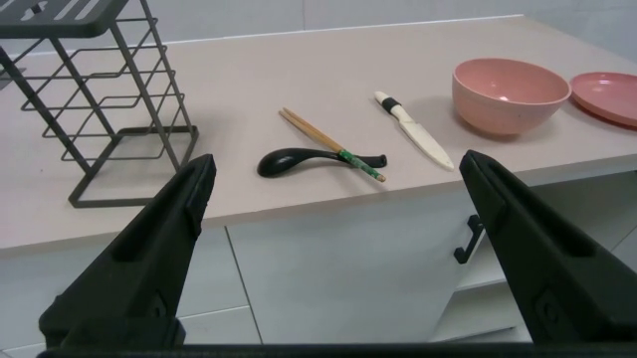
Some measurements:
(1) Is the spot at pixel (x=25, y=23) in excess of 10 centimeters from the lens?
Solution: yes
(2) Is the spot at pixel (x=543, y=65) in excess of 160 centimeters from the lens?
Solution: no
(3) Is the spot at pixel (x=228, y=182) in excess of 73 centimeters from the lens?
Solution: no
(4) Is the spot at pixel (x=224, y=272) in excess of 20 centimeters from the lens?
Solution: yes
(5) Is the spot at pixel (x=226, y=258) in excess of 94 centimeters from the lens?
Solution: no
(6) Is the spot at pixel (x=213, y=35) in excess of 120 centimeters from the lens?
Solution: no
